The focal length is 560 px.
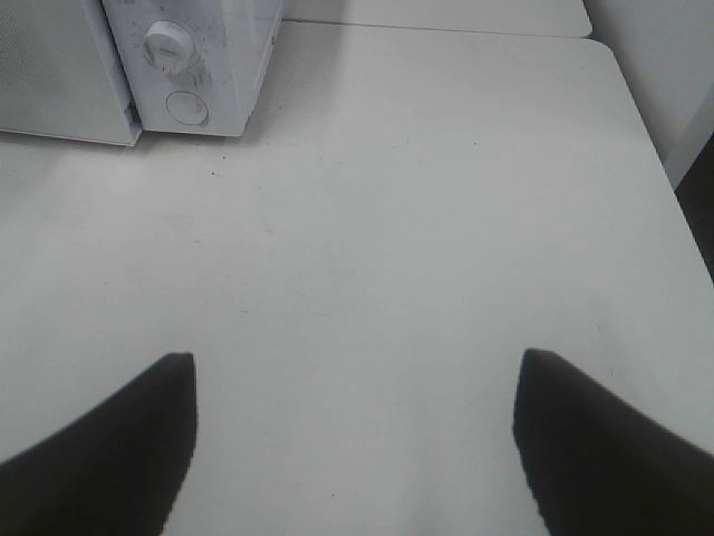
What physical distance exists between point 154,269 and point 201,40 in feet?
0.605

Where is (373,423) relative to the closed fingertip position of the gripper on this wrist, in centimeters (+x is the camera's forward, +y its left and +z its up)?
(23.4, -1.1, -8.2)

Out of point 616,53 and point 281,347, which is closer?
point 281,347

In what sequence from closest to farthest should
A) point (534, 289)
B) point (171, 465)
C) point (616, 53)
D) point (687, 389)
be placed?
point (171, 465), point (687, 389), point (534, 289), point (616, 53)

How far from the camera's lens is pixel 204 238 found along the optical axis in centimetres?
45.3

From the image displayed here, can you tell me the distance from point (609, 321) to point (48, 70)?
1.617 feet

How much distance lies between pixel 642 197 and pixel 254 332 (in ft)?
1.185

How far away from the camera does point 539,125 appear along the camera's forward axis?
56.7 cm

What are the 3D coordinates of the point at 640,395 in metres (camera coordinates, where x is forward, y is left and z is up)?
(0.374, -0.189, -0.100)

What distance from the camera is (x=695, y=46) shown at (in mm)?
528

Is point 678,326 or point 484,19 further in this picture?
point 484,19

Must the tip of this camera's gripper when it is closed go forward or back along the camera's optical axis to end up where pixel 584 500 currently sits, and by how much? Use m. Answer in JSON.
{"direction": "back", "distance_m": 0.028}

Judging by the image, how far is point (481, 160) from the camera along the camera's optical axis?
52.9 cm

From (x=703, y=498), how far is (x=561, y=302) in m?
0.373

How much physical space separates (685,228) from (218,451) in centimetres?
41.5

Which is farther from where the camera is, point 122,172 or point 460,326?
point 122,172

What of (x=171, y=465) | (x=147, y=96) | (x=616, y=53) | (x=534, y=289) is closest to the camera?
(x=171, y=465)

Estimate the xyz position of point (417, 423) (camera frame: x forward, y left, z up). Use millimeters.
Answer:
(355, -39, -113)

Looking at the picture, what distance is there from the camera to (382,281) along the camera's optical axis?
42.9 centimetres

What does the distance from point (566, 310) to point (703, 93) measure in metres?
0.266

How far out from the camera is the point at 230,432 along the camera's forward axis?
0.350 m

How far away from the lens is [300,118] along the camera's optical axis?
56.1 centimetres

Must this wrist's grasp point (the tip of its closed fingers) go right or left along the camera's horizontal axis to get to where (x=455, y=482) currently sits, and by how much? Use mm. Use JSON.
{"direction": "right", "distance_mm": 59}

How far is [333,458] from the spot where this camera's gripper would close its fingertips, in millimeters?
241

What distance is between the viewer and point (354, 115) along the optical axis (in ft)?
1.864

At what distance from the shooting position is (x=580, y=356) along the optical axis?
0.392 meters

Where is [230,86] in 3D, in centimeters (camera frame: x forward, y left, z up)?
(47.7, 10.7, 13.6)
